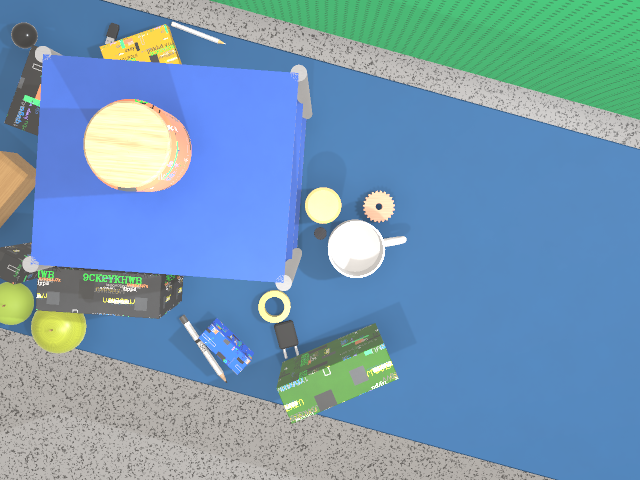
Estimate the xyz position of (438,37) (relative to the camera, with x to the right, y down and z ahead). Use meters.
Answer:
(0.253, -0.432, 2.076)

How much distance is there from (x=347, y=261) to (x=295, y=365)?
191mm

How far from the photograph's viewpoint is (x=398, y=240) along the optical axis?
147.9cm

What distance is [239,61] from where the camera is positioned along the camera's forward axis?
5.047ft

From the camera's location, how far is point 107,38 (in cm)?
153.1

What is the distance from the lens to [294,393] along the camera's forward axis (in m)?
1.349

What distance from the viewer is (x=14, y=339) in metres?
2.450

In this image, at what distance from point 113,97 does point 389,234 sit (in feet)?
2.084

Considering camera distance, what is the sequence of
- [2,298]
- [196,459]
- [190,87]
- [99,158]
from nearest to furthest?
1. [99,158]
2. [190,87]
3. [2,298]
4. [196,459]

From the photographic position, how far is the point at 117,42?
150.4 centimetres

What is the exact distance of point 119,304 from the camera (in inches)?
52.65

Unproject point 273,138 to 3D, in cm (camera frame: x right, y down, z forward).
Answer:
(-4.9, -10.7, 102.7)

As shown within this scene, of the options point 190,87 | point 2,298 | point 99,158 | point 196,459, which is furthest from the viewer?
point 196,459

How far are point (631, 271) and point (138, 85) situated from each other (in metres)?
0.892

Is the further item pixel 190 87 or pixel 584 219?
pixel 584 219

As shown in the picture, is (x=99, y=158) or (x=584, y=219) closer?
(x=99, y=158)

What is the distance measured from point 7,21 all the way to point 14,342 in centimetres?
112.9

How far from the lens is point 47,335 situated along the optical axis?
1.483 m

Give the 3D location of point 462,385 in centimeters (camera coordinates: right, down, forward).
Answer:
(22.8, 23.3, 156.1)

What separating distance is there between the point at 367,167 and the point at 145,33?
0.403 meters

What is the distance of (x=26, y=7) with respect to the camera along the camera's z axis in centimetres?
153.5

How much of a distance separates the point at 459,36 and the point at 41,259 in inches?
47.79

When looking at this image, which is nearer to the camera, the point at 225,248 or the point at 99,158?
the point at 99,158
